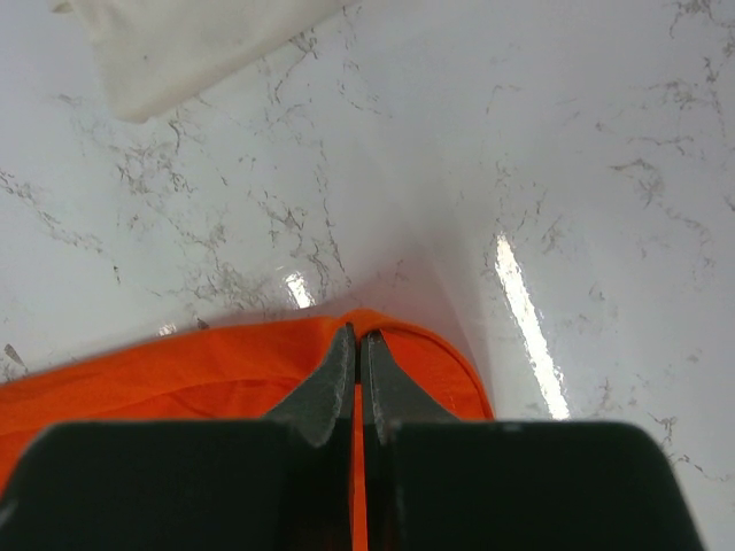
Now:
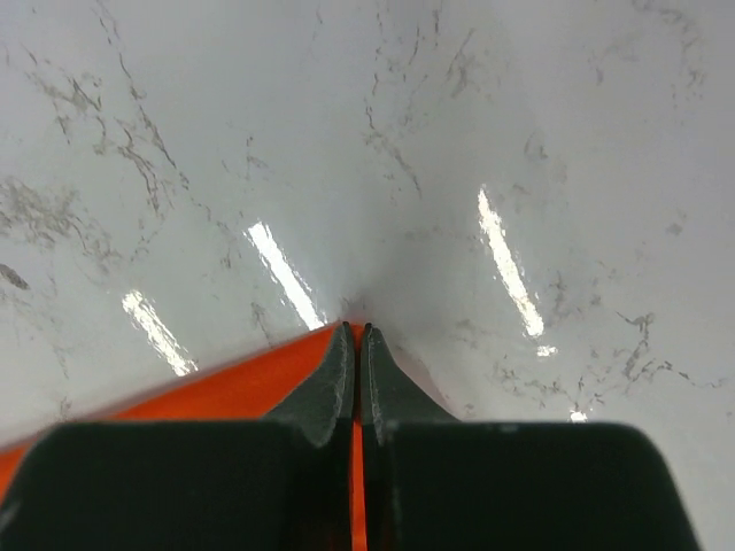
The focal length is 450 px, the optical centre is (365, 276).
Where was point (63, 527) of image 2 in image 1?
on the gripper
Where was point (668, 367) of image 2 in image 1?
[687, 460]
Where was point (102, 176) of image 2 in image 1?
[291, 271]
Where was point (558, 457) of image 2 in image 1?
on the gripper
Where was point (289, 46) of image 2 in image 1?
[439, 209]
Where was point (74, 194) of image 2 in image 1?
[267, 280]
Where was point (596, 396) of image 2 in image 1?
hidden
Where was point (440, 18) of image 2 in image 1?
[541, 206]
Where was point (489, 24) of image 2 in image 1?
[573, 213]
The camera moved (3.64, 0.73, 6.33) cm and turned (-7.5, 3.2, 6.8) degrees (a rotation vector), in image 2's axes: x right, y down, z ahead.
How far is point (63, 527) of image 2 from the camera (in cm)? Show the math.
In image 1: it moves with the camera, so can't triangulate
Depth ~ 3.0 cm
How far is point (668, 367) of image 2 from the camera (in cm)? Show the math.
In image 1: (687, 460)
Lens distortion: small
With the camera's turn undone = (687, 460) rotated by (7.5, -3.2, -6.8) degrees = (654, 355)
Disparity in x = 654 - 668 = -14 px
Pixels from centre = 654 - 365 = 289 px
Depth = (focal length * move right - pixels from centre * move ahead) / disparity = (450 * 3.64 - 289 * 6.33) / (-14) = (1638 - 1829.37) / (-14) = -191.37 / (-14) = 13.7 cm
